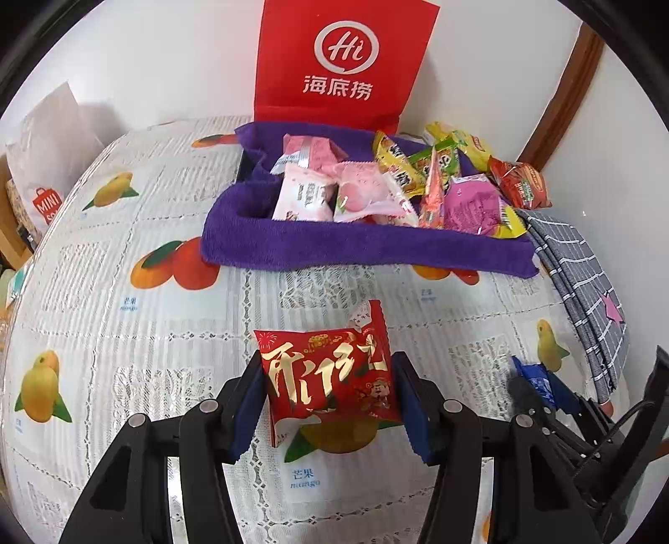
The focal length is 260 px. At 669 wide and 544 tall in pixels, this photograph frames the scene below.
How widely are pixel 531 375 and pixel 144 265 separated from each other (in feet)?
1.099

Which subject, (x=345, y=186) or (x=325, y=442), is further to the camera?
(x=345, y=186)

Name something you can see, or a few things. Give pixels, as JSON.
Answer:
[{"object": "plain white wall", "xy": [146, 63]}, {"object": "white shopping bag", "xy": [46, 159]}]

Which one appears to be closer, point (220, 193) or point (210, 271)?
point (210, 271)

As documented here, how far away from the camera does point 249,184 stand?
19.4 cm

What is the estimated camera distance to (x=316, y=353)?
0.102 meters

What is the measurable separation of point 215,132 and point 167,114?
14.2cm

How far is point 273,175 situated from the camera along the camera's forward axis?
0.207 metres

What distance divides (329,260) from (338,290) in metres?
0.024

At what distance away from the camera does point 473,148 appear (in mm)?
384

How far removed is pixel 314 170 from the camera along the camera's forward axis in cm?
22.1

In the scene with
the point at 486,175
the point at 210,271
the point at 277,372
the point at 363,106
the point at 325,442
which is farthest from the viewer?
the point at 486,175

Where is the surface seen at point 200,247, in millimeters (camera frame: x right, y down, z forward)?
(-107, -35, 189)

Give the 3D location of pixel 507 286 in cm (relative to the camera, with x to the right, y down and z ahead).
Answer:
(19.9, -0.4, 24.0)

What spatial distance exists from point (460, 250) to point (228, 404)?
0.224 meters

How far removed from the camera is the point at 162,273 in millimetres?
171

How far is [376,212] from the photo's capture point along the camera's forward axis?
18.5 centimetres

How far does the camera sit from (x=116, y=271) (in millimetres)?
162
